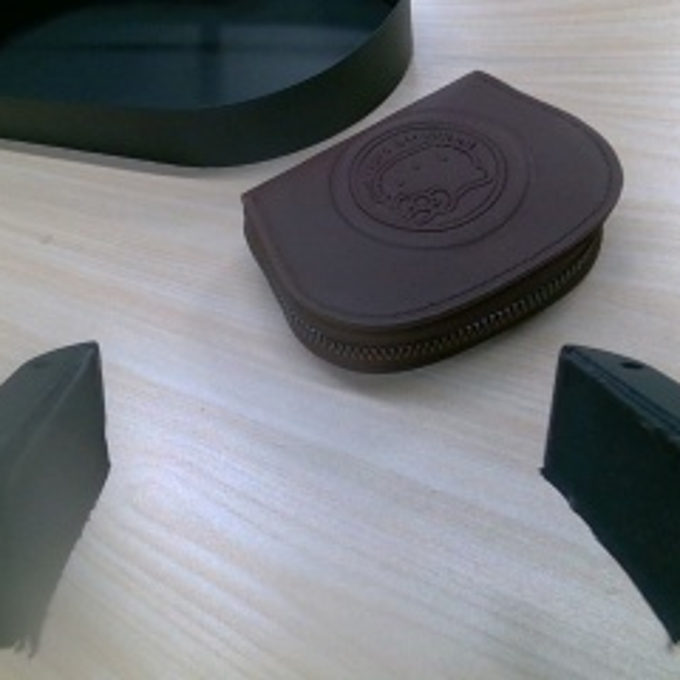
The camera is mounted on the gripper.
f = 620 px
Any idea how wide the brown leather coin pouch seen at (423,233) is?
(A) 151 millimeters (B) 107 millimeters
Answer:
(B)
How far are the black oval tray seen at (174,80) and the brown leather coin pouch seen at (423,233) from each other?
(A) 95 millimeters (B) 202 millimeters
Answer:
(B)
